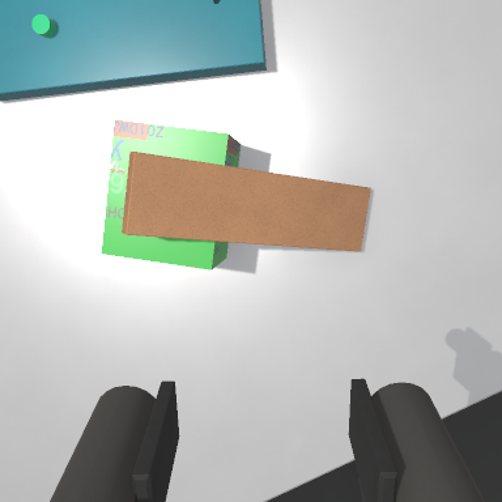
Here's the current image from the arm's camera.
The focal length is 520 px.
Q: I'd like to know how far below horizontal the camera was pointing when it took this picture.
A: 82 deg
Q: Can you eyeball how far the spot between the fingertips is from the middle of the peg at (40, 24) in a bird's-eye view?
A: 8.4 inches
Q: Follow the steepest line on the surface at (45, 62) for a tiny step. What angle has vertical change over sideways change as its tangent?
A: 0 deg
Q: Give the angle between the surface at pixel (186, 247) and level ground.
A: 0 deg
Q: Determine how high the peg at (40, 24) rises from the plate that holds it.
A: 0.3 inches
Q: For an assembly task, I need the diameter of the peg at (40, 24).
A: 0.5 inches
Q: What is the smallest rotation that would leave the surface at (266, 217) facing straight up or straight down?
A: 35 deg
